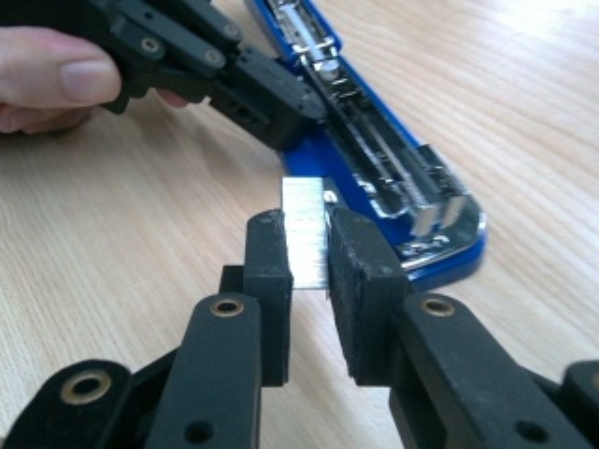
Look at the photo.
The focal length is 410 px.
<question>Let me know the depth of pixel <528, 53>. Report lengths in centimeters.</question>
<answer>About 22.8 centimeters.</answer>
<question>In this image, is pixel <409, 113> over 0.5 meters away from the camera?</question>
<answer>No.</answer>
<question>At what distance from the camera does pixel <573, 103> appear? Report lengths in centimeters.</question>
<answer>About 20.4 centimeters.</answer>
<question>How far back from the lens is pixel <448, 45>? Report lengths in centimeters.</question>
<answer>About 23.3 centimeters.</answer>
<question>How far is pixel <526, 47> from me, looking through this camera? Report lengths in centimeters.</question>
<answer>About 23.1 centimeters.</answer>
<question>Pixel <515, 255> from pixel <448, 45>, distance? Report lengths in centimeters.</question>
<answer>About 13.6 centimeters.</answer>
